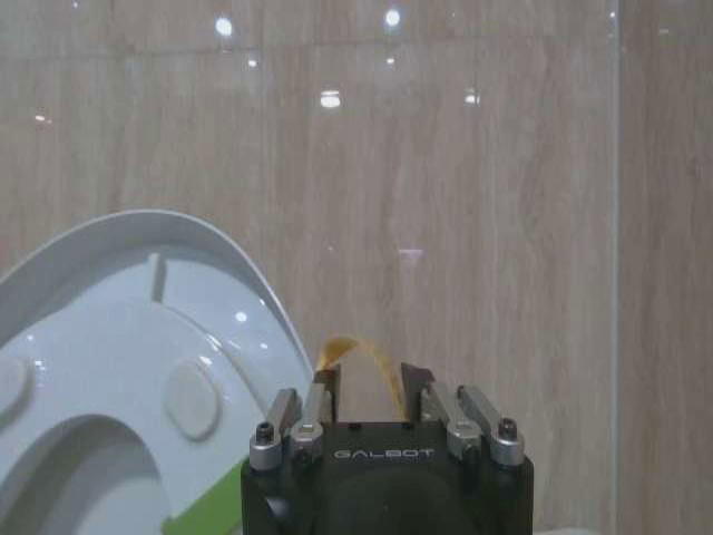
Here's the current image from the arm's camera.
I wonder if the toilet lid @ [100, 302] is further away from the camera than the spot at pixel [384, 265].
no

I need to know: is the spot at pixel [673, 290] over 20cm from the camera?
yes

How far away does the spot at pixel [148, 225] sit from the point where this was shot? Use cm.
about 28cm

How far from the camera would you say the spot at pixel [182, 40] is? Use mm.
about 519mm

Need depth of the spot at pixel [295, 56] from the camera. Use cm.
about 51cm

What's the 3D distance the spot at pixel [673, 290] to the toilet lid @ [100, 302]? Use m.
about 0.54m

